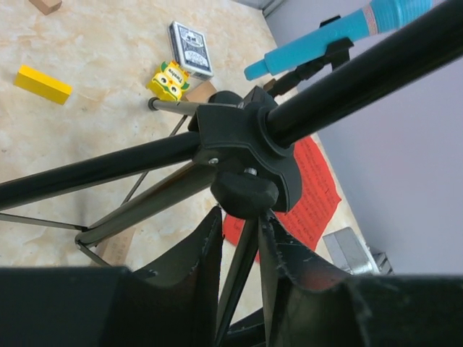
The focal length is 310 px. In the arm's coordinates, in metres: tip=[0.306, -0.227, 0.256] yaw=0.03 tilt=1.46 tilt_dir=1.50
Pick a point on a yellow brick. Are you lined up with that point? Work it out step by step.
Yellow brick: at (36, 82)
Going straight down, the gripper lands at: (240, 214)
Offset right in the image ≈ -0.101 m
Offset up in the image ≈ 0.189 m
Image right, in the arm's axes = (cos(yaw), sin(yaw)) = (cos(0.03), sin(0.03)) = (1.000, 0.030)
Image up, in the arm's axes = (-sin(yaw), cos(yaw)) = (-0.030, 1.000)
Move = offset right × image right + offset up × image up = -0.101 × (1.000, 0.030) + 0.189 × (-0.030, 1.000) = (-0.107, 0.186) m
Target = tip + move = (0.306, -0.227) + (-0.107, 0.186) = (0.199, -0.041) m
Length of the move = √((-0.107)² + 0.186²) = 0.215 m
Lined up (within 0.02 m)? 0.215 ≥ 0.02, so no
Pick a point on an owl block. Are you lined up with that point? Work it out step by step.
Owl block: at (168, 84)
Going straight down, the gripper lands at: (240, 214)
Offset right in the image ≈ 0.043 m, ignoring height (the point only appears left of the landing spot because of the viewpoint)
Offset up in the image ≈ 0.291 m
Image right, in the arm's axes = (cos(yaw), sin(yaw)) = (cos(0.03), sin(0.03)) = (1.000, 0.030)
Image up, in the arm's axes = (-sin(yaw), cos(yaw)) = (-0.030, 1.000)
Move = offset right × image right + offset up × image up = 0.043 × (1.000, 0.030) + 0.291 × (-0.030, 1.000) = (0.034, 0.292) m
Target = tip + move = (0.306, -0.227) + (0.034, 0.292) = (0.340, 0.065) m
Length of the move = √(0.034² + 0.292²) = 0.294 m
Lined up (within 0.02 m)? 0.294 ≥ 0.02, so no
